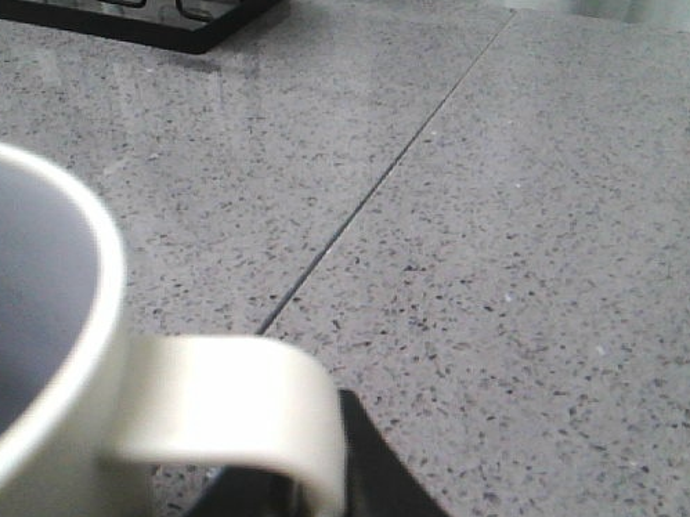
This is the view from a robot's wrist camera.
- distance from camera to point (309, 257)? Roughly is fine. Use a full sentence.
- In camera coordinates, point (309, 257) has a depth of 23 centimetres.
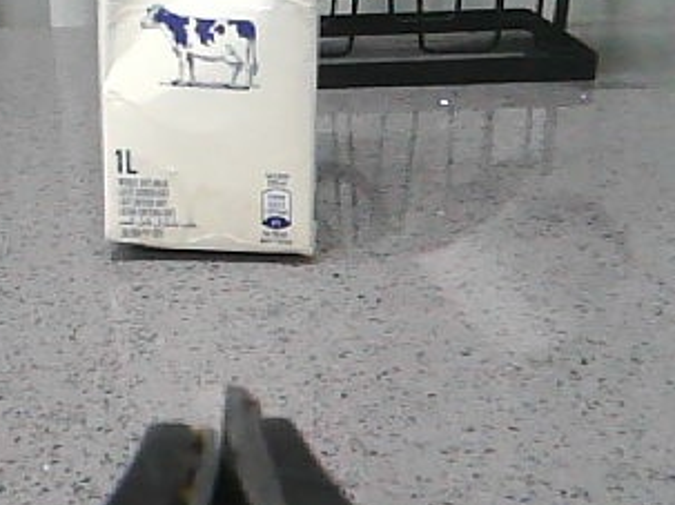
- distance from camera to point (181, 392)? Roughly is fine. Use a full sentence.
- In camera coordinates, point (181, 392) has a depth of 30 centimetres.
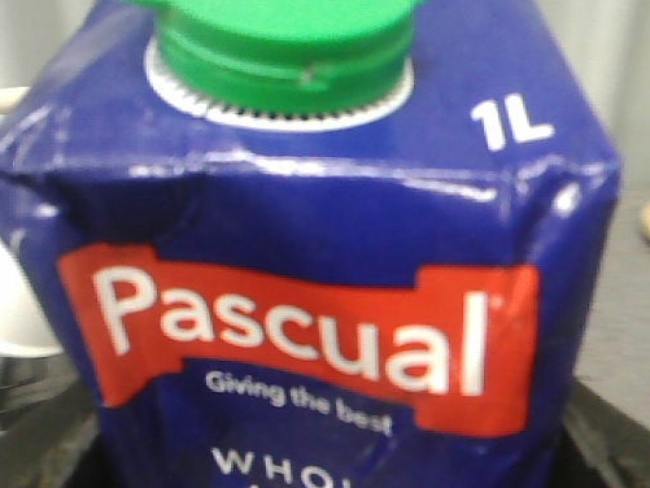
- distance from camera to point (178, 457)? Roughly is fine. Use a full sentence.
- In camera coordinates, point (178, 457) has a depth of 8 centimetres.
